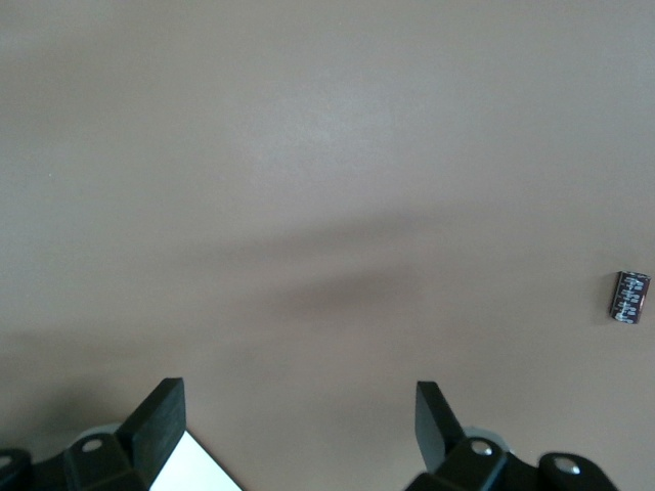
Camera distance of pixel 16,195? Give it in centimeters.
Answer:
49.8 cm
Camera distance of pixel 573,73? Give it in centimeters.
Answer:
46.4 cm
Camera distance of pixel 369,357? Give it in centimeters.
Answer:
53.1 cm
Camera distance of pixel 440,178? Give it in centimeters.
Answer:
48.8 cm
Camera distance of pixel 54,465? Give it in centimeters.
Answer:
10.4 cm
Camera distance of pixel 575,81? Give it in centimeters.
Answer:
46.5 cm
